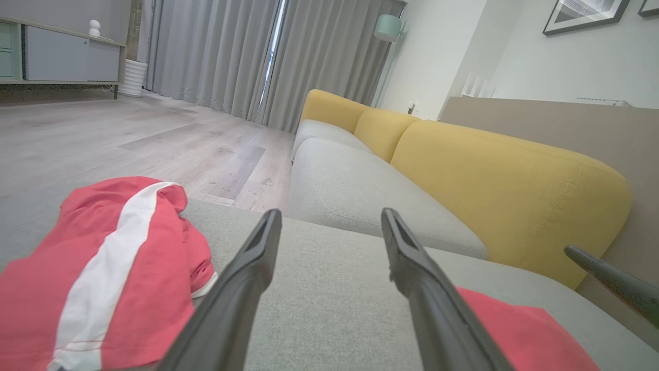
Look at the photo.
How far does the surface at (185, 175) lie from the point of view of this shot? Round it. About 1.3 m.
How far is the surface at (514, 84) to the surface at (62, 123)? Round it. About 2.7 m.
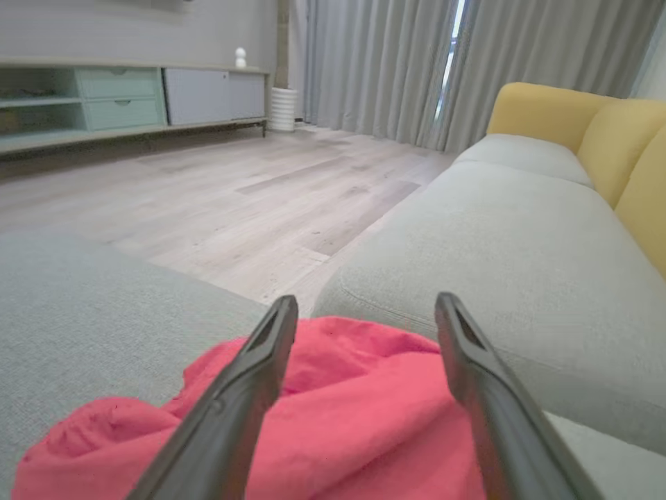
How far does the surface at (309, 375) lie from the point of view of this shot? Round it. About 0.2 m.
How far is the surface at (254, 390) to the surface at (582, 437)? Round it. About 0.3 m.
